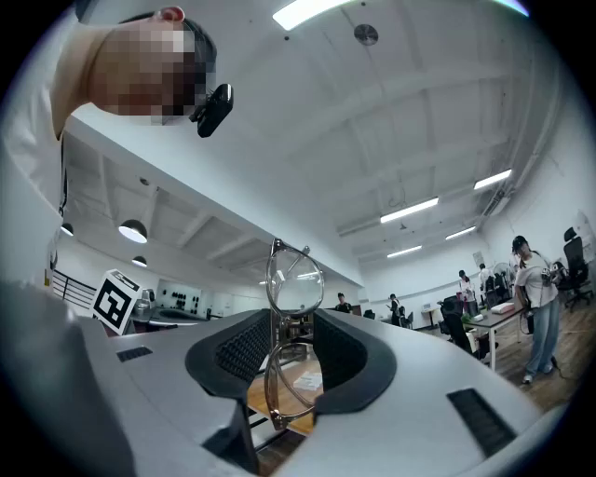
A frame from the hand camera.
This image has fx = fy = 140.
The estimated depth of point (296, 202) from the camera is 2.39 m.
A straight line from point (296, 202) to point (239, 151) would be 1.21 m long.
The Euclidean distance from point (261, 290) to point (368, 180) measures 7.38 m.
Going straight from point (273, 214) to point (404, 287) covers 5.83 m.
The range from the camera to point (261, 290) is 7.65 m.
